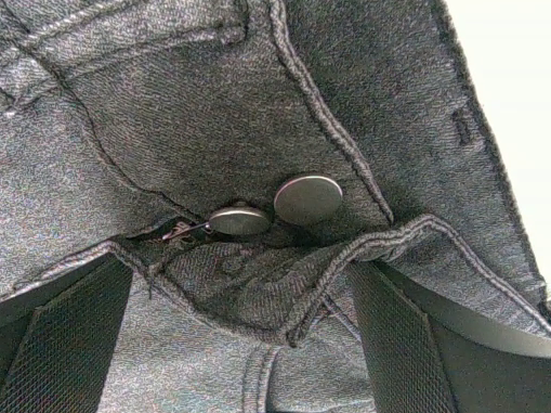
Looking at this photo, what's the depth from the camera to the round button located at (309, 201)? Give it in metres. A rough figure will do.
0.12 metres
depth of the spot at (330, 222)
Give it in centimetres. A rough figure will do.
12 centimetres
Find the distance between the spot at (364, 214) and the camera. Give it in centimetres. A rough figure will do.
12 centimetres
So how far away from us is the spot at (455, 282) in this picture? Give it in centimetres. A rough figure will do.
14 centimetres
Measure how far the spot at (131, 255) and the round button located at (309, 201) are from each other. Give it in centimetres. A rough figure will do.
5 centimetres
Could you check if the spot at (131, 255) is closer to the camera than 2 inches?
no
